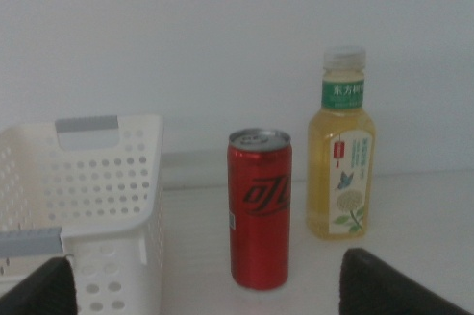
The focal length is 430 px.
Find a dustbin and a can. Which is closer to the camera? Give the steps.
Dustbin: pixel (99, 193), depth ≈ 53.2 cm
Can: pixel (261, 210), depth ≈ 38.0 cm
Depths: 38.0 < 53.2
Closer: can
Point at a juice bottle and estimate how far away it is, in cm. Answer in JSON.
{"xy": [340, 158], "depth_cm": 45.9}
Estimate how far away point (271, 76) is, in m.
0.585
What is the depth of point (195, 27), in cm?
55.4
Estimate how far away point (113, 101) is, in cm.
59.3
